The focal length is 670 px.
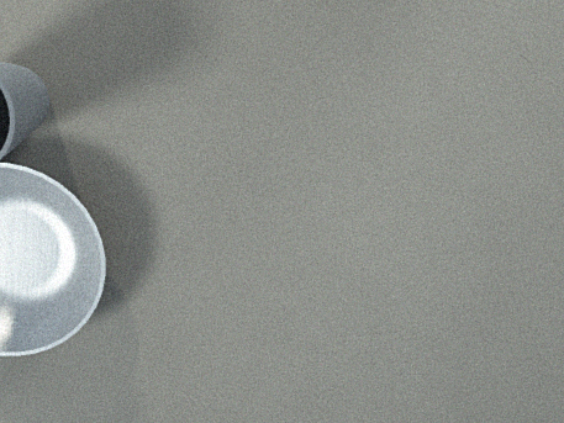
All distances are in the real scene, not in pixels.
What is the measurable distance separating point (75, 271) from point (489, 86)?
339 millimetres

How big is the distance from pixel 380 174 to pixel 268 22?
0.458 ft

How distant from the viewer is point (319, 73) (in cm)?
48.9

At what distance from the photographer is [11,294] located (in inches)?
20.22

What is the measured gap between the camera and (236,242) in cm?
51.7

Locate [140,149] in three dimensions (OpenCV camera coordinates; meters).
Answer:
(-0.105, -0.046, 0.496)

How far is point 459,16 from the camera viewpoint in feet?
1.591

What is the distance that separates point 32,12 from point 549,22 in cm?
37.0

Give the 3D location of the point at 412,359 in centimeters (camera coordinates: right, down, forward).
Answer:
(10.7, 12.1, 54.9)

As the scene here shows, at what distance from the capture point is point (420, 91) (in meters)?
0.497

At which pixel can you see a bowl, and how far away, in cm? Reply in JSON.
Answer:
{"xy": [3, 260], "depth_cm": 50.7}

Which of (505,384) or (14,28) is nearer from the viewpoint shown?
(14,28)

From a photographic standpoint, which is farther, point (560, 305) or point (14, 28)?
point (560, 305)

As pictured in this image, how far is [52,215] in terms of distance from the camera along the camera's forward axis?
500 mm

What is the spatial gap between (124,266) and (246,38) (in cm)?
19.6

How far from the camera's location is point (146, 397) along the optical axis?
1.789 ft

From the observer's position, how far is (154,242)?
0.514m
